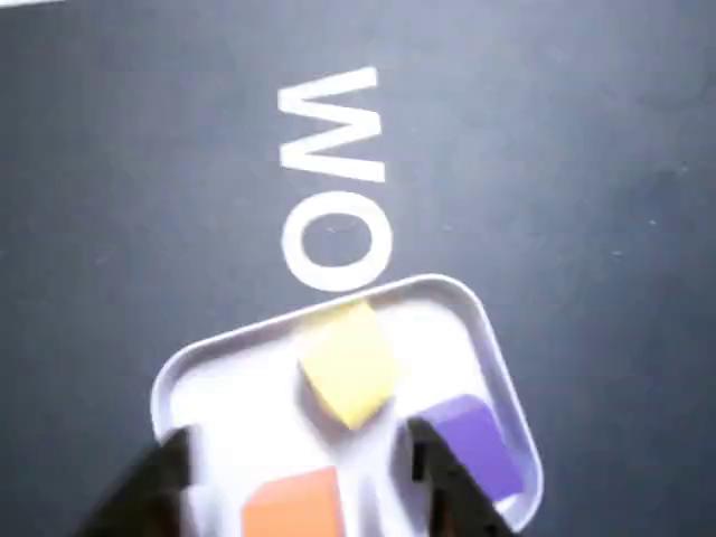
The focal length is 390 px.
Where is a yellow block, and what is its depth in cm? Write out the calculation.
Pixel: (349, 364)
Opposite edges: (310, 385), (389, 346)
Span in pixels = √((389 − 310)² + (385 − 346)²) = 88 px
True span ≈ 2.7 cm
Depth = focal length × true span ÷ span in pixels = 390 × 2.7 ÷ 88 = 12.0 cm
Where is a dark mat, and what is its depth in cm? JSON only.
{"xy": [583, 168], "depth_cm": 15.9}
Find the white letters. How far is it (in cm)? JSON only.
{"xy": [333, 165], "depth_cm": 15.2}
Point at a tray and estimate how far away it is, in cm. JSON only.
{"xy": [490, 339], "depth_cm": 13.3}
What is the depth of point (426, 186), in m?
0.15
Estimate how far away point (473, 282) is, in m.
0.15
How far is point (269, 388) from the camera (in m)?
0.13
